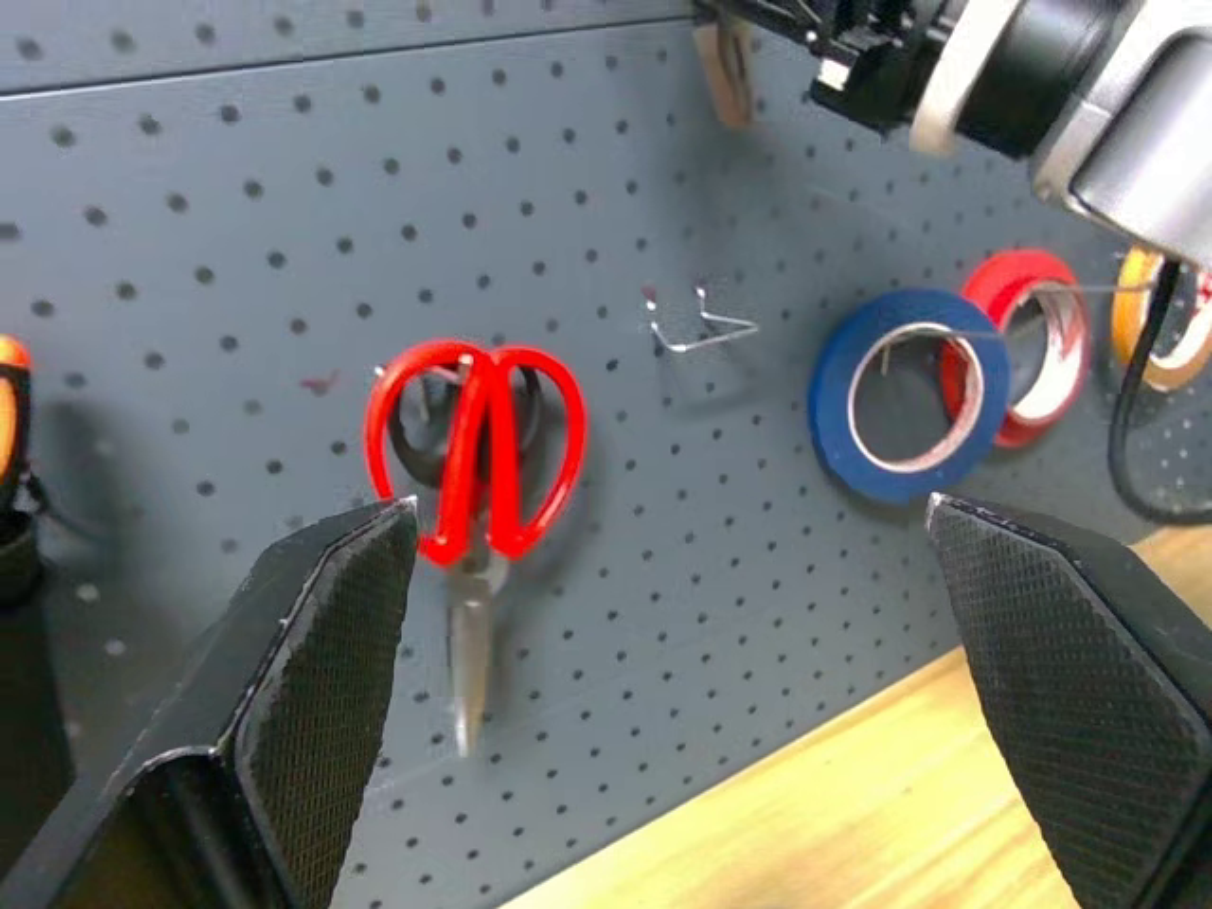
Would the blue tape roll get closer to the centre if the camera's view shifted left?
1. no
2. yes
1. no
Would the blue tape roll mostly fit inside a crop of the image's right half?
1. yes
2. no
1. yes
